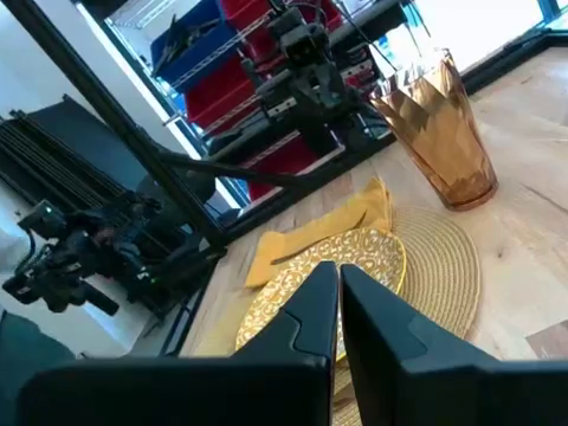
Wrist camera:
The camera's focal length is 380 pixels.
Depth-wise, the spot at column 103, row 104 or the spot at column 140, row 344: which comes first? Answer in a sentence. The spot at column 103, row 104 is in front.
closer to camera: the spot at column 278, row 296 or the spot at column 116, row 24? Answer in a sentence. The spot at column 278, row 296 is closer.
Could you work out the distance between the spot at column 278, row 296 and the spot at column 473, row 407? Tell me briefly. Close to 47.0 centimeters.
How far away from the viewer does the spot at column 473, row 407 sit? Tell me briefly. Close to 3.9 centimeters.
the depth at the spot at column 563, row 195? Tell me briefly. 34.0 centimeters.
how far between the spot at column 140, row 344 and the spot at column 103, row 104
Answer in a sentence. It comes to 290.5 centimeters.
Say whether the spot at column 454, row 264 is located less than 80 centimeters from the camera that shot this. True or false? True.
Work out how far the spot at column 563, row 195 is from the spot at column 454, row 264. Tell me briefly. 11.7 centimeters
